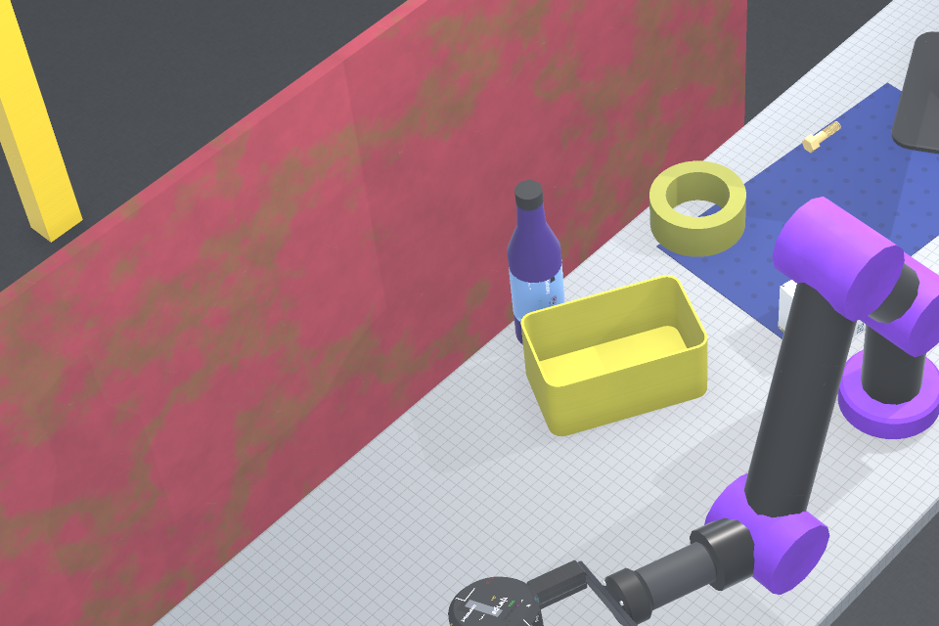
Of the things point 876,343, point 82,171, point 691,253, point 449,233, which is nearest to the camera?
point 876,343

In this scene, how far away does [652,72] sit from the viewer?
2958 millimetres

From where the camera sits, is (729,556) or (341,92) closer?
(729,556)

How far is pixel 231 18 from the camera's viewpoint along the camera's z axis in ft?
12.759

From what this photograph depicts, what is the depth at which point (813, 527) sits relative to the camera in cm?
195.2

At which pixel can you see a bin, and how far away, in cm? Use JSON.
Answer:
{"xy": [613, 345], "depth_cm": 227.8}

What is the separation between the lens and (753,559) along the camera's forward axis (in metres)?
1.960

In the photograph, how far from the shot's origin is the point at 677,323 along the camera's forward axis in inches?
89.63

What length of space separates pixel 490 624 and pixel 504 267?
112.6cm

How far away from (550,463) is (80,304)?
1.874ft

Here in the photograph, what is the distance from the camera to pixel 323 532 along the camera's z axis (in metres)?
2.141

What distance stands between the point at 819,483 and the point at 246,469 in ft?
2.877

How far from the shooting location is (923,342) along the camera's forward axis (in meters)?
2.051

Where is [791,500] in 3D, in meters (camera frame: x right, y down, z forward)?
(0.318, 0.185, 1.955)

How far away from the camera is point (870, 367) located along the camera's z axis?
2.125m

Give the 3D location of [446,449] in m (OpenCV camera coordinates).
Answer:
(-0.026, 0.152, 2.202)

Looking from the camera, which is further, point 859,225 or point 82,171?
point 82,171

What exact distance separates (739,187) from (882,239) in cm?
49.3
